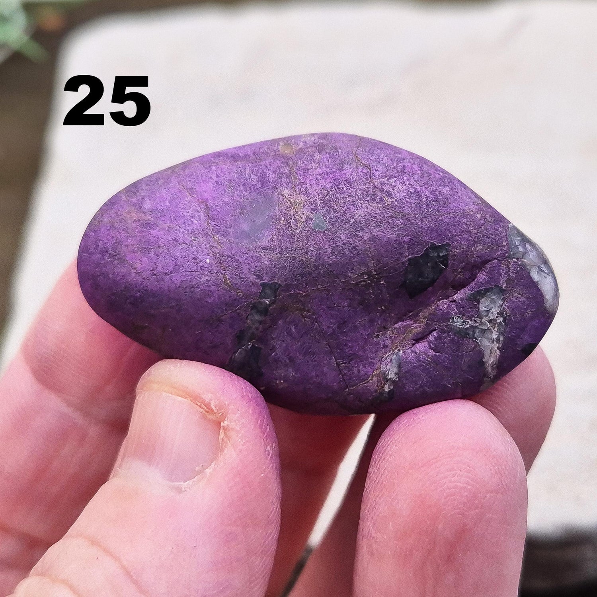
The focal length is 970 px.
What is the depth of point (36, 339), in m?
0.130
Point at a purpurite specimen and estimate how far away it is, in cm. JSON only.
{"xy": [322, 273], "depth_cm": 11.0}
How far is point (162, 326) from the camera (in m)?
0.109
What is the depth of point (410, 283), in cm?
11.2
